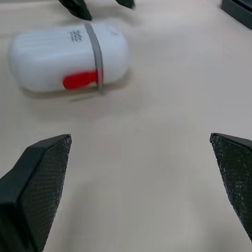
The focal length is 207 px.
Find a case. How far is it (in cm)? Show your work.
Location: (69, 56)
Endpoints: (8, 59), (128, 56)
Size in pixels = √((128 - 8)² + (59 - 56)²) = 120 px
Physical size ≈ 10.5 cm
Distance = focal length × physical size / size in pixels = 207 × 10.5 / 120 = 18.1 cm
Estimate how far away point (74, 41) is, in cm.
17.9
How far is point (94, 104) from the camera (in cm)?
17.6
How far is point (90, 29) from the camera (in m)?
0.20
